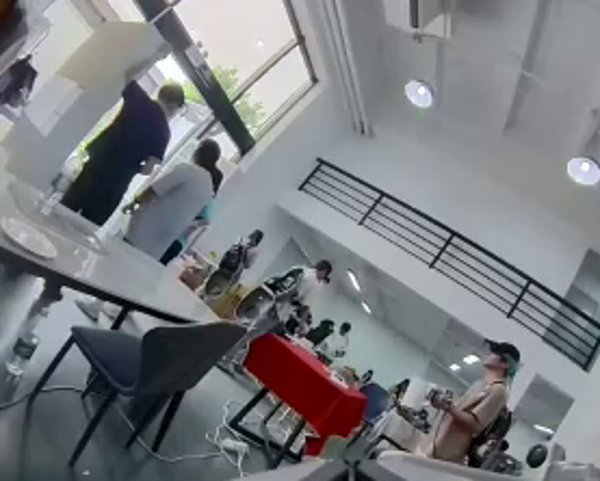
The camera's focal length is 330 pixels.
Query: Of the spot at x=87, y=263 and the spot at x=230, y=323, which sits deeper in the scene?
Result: spot at x=230, y=323
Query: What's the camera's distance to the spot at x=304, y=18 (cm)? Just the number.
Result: 489
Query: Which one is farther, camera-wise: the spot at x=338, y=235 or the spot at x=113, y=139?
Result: spot at x=338, y=235
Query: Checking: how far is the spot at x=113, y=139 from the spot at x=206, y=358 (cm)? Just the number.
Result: 164
